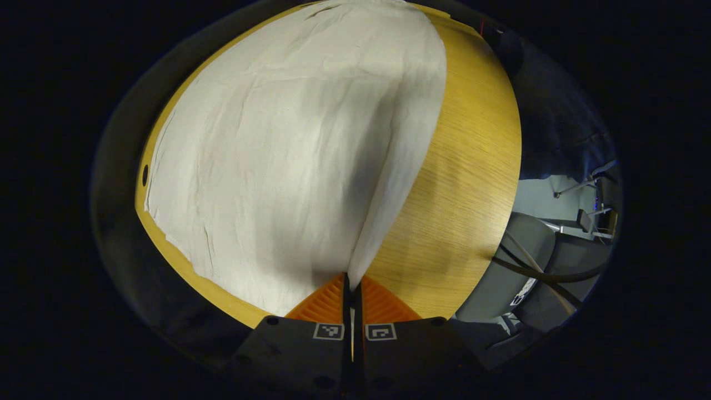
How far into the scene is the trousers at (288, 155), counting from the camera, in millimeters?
The camera is 123 mm from the trousers at (288, 155).

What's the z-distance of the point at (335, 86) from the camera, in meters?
About 0.112 m.

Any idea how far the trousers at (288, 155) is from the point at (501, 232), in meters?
0.191 m

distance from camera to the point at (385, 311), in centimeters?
7.8 cm or so.

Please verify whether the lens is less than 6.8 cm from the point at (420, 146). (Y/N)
N

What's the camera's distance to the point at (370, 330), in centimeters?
It's about 5.5 cm away.

